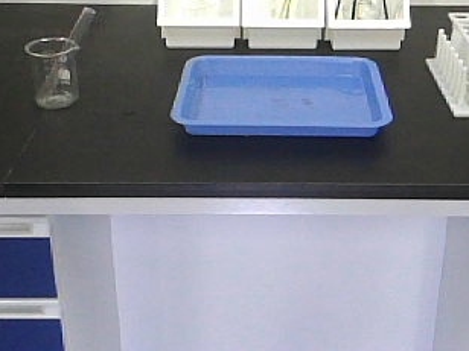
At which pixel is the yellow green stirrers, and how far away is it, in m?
(287, 6), 1.564 m
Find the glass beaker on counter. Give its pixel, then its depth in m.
(55, 58), 1.201 m
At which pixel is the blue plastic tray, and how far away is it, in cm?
(216, 96), 123.9 cm
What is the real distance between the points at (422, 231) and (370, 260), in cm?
12.3
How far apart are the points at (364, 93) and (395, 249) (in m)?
0.413
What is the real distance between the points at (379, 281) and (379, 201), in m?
0.549
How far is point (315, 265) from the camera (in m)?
1.506
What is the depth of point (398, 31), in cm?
138.2
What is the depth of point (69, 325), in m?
1.158
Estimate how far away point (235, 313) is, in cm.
156.1
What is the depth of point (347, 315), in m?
1.555
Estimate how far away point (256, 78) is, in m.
1.297
